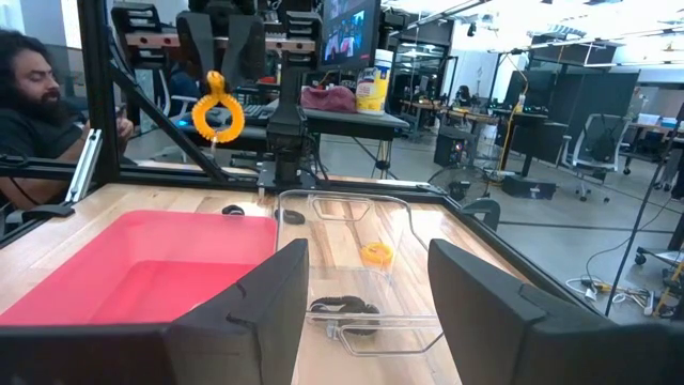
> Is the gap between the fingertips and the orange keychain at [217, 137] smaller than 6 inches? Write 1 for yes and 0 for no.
0
